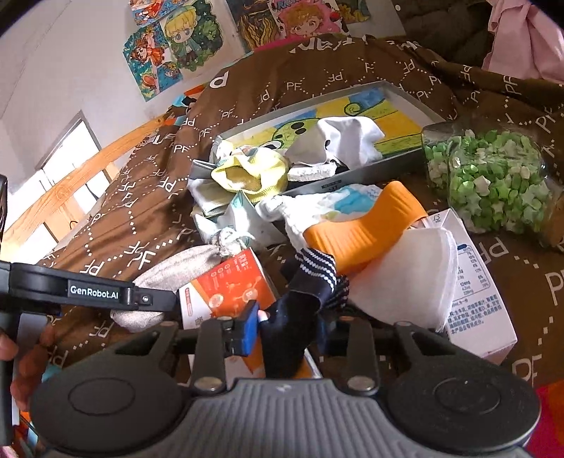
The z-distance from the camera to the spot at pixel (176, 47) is 0.859 m.
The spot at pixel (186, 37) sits 0.825 m from the camera.
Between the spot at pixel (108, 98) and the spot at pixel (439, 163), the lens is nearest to the spot at pixel (439, 163).
